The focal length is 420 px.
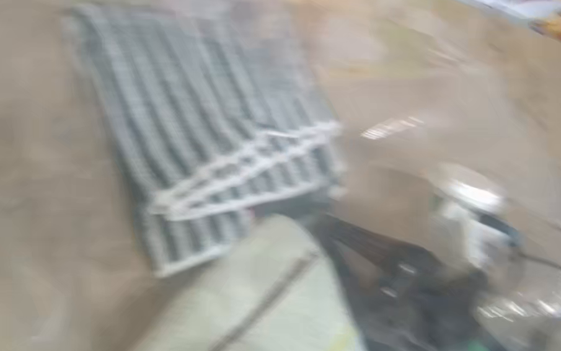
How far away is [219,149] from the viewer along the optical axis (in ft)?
1.103

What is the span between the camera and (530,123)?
0.580 m

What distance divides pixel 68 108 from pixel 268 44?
0.196 metres

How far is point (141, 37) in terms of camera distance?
34.1cm

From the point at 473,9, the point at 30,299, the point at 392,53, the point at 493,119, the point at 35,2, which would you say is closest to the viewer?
the point at 30,299

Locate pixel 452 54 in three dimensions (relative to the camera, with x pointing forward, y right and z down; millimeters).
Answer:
(553, 215, -143)

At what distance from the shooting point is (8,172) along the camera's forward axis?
10.07 inches

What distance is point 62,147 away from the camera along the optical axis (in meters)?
0.278

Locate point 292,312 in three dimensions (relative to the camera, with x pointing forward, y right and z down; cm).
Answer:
(27.6, 0.7, 8.5)

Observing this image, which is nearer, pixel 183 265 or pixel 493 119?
pixel 183 265

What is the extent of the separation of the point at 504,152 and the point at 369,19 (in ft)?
0.728

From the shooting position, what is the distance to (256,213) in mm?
327

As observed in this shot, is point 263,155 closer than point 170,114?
No

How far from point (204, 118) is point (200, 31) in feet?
0.276

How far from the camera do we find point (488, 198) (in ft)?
1.063

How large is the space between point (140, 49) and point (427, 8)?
0.399m

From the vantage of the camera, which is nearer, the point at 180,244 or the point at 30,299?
the point at 30,299

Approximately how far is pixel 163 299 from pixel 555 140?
56.1 centimetres

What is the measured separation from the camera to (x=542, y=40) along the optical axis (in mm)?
691

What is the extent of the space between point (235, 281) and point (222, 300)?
0.015m

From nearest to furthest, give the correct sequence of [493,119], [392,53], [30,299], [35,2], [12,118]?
[30,299] → [12,118] → [35,2] → [392,53] → [493,119]

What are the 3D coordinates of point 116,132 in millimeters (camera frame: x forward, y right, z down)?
(301, -123, -30)

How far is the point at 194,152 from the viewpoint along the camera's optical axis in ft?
1.066
